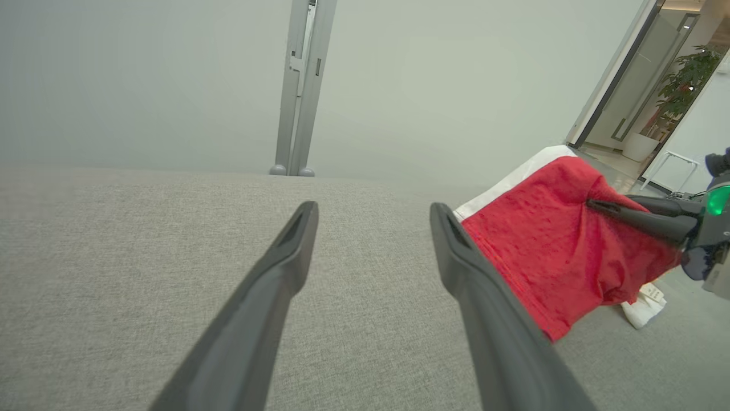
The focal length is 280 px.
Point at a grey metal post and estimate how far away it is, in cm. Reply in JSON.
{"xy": [299, 86], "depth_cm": 62.2}
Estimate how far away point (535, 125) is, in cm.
94.5
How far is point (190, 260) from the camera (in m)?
0.223
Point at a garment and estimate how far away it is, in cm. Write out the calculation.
Position in the image: (559, 251)
Edges: (528, 177), (613, 303)
Size in pixels = sqrt((613 - 528)^2 + (303 - 177)^2) = 152 px
Actual size: about 14.2 cm
Distance = focal length * actual size / size in pixels = 280 * 14.2 / 152 = 26.2 cm
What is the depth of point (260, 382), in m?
0.060
